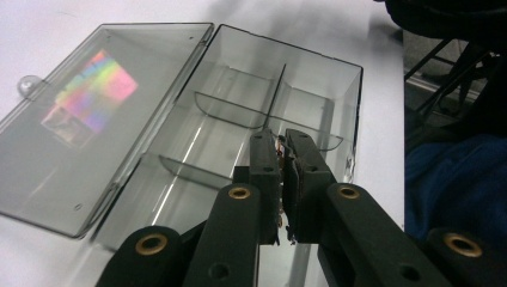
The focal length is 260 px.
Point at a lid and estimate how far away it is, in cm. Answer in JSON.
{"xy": [81, 126], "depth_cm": 20.1}
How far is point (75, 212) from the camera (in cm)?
17.0
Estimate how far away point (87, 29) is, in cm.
25.5
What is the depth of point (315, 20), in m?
0.306
